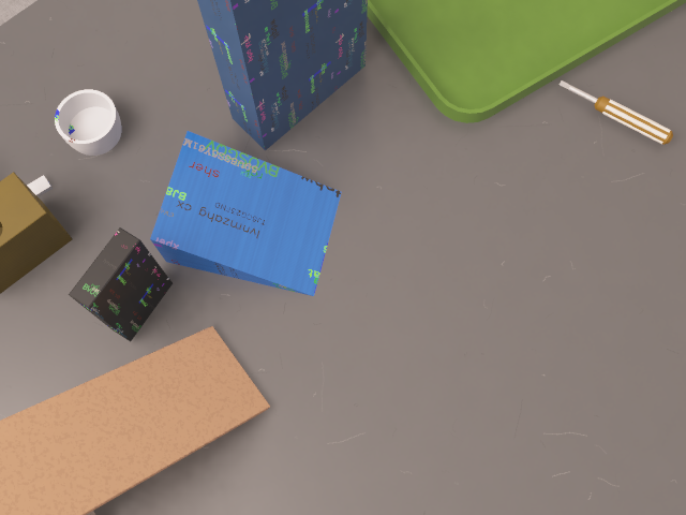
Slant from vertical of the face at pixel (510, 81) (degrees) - 90 deg
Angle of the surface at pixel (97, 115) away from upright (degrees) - 90 deg
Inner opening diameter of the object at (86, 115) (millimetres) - 48 mm
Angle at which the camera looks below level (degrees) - 71 deg
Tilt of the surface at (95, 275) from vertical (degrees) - 90 deg
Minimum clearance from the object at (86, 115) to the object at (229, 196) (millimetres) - 75 mm
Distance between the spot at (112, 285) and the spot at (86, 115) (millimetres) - 224 mm
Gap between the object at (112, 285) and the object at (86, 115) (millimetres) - 124 mm
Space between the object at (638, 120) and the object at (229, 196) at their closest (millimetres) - 226 mm
